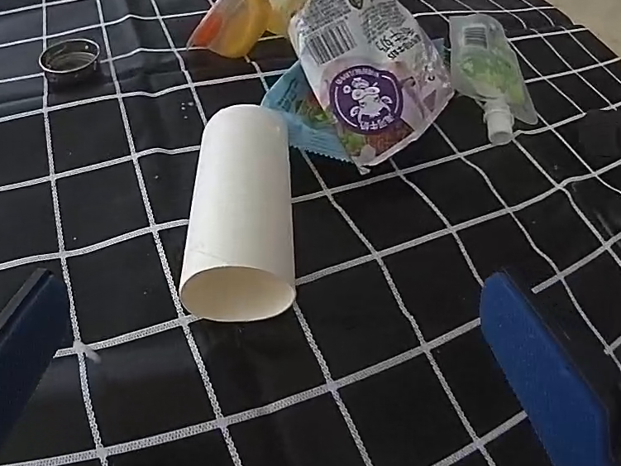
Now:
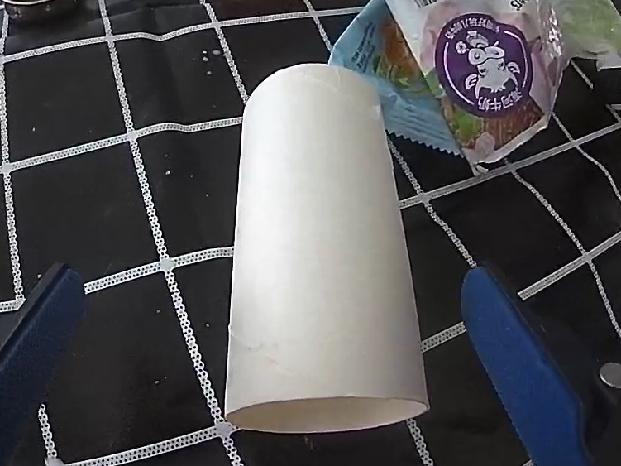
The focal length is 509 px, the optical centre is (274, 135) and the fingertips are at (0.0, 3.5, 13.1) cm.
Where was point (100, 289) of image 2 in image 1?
[110, 244]
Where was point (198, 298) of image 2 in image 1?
[174, 245]
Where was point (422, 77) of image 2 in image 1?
[323, 111]
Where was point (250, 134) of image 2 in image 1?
[203, 151]
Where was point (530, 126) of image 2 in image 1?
[402, 138]
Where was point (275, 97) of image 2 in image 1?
[217, 126]
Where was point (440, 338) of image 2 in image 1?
[324, 272]
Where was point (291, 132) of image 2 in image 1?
[224, 148]
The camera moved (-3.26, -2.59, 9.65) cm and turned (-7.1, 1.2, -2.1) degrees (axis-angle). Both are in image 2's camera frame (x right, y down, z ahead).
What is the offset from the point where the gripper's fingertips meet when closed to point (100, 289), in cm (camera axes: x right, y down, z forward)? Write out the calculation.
Same point in image 1: (110, 244)
Lens distortion: large, but it mostly cancels out here
Corrected for the turn = (110, 244) rotated by (7.1, -1.2, 2.1) degrees = (98, 174)
Shift in y = 174 - 289 = -115 px
Pixels from centre = 174 - 135 = 39 px
Depth = (focal length * move down - pixels from centre * move ahead) / shift = (509 * (-2.59) - 39 * 9.65) / (-115) = (-1318.31 - 376.35) / (-115) = -1694.66 / (-115) = 14.7 cm
Right of the camera ≈ -5.5 cm
Down from the camera ≈ 4.8 cm
Offset = (right, down, depth) - fingertips = (-5.5, 4.8, 14.7) - (0.0, 3.5, 13.1) = (-5.5, 1.3, 1.6) cm
If I closed now, would that point be between the fingertips? no
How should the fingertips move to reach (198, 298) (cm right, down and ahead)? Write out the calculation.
Same point in image 1: (174, 245)
Lens distortion: small
Corrected for the turn = (174, 245) rotated by (7.1, -1.2, 2.1) degrees = (162, 177)
Shift in y = 177 - 298 = -121 px
Pixels from centre = 177 - 135 = 42 px
Depth = (focal length * move down - pixels from centre * move ahead) / shift = (509 * (-2.59) - 42 * 9.65) / (-121) = (-1318.31 - 405.3) / (-121) = -1723.61 / (-121) = 14.2 cm
Right of the camera ≈ -2.2 cm
Down from the camera ≈ 4.7 cm
Offset = (right, down, depth) - fingertips = (-2.2, 4.7, 14.2) - (0.0, 3.5, 13.1) = (-2.2, 1.2, 1.1) cm
If I closed now, would that point be between the fingertips? maybe
